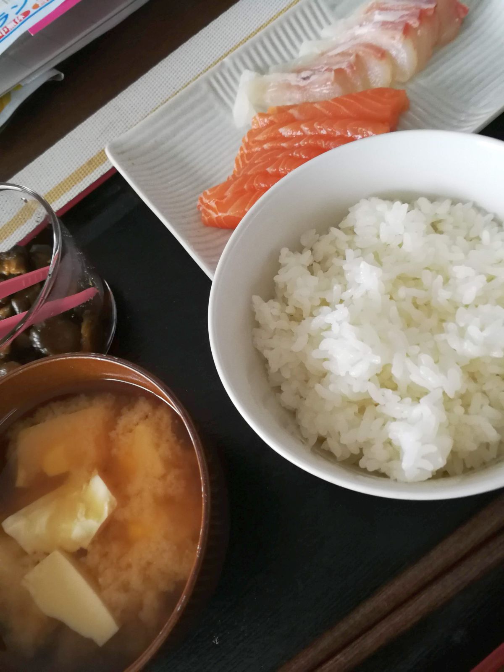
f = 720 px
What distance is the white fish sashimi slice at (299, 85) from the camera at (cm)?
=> 31.5 cm
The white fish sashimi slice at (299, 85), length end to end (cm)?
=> 6.0 cm
